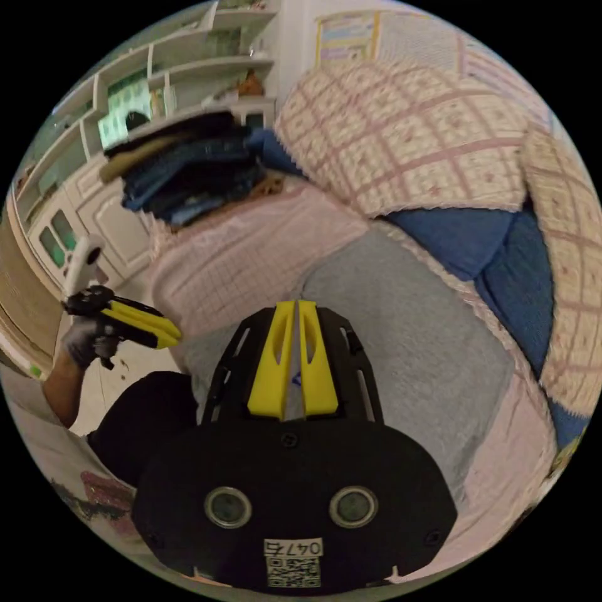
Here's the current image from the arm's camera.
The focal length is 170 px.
What's the depth to the spot at (410, 365)?
about 274 mm

I'd like to know which is nearer the camera: the spot at (386, 255) or the spot at (194, 331).
the spot at (194, 331)

Please identify which of the spot at (423, 420) and the spot at (354, 171) is nearest the camera.
the spot at (423, 420)

